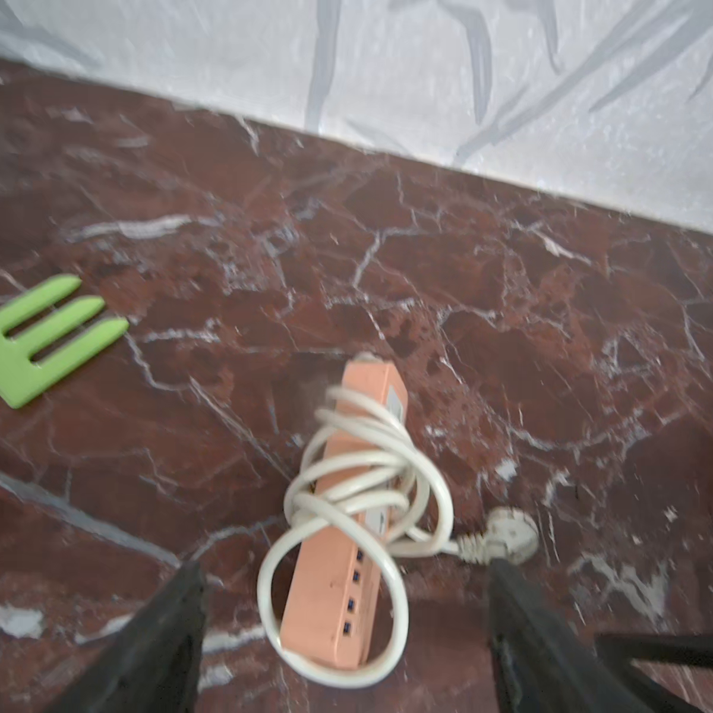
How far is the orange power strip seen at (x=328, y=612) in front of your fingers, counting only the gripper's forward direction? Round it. About 6 centimetres.
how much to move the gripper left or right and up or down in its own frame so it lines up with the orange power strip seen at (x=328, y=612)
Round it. Left 1 centimetre; down 11 centimetres.
